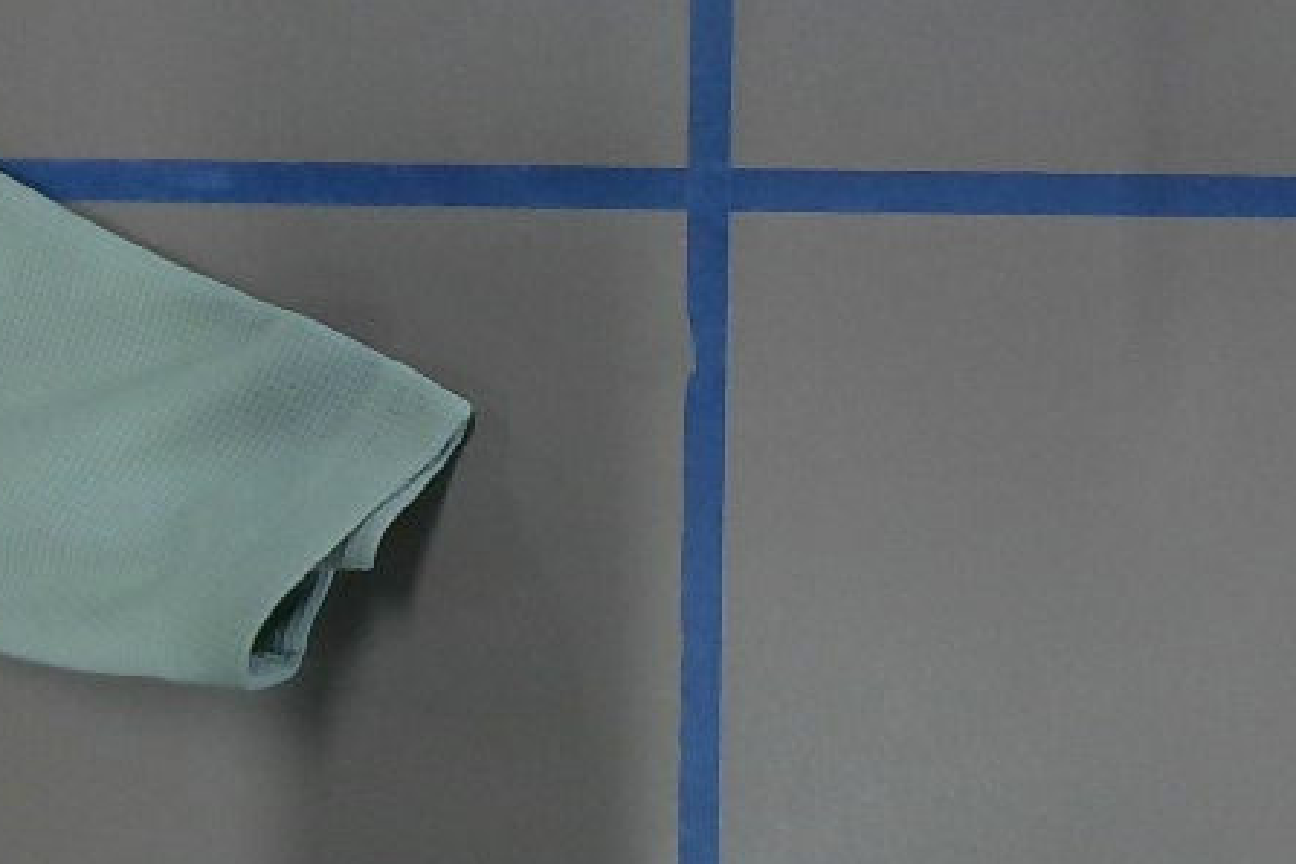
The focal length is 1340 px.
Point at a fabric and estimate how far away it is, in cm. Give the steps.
Pixel: (158, 456)
Edge pixels: (7, 655), (191, 273)
Span in pixels = √((191 − 7)² + (655 − 273)²) = 424 px
Real span ≈ 10.6 cm
Distance = focal length × real span / span in pixels = 1340 × 10.6 / 424 = 33.5 cm
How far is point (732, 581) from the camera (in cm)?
33.1
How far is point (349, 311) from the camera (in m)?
0.33
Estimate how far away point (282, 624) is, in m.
0.32
